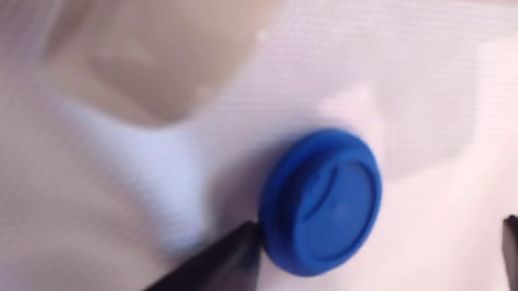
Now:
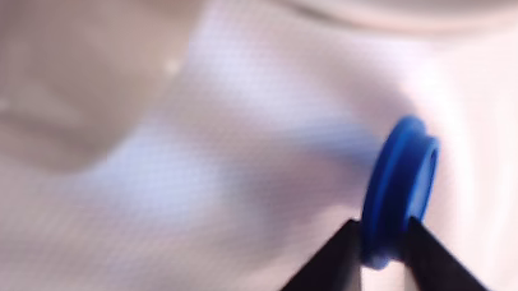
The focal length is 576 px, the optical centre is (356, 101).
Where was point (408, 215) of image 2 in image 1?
moved
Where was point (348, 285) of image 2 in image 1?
on the gripper
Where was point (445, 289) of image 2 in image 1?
on the gripper
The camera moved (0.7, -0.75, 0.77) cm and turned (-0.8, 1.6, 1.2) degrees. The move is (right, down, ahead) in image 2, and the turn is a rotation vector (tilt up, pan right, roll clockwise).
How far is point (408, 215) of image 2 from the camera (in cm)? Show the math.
Match in image 1: it moved, so can't triangulate
Depth by eye ≈ 12.3 cm
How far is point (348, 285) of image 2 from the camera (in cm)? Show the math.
Match in image 1: it moves with the camera, so can't triangulate
Depth by eye ≈ 10.5 cm
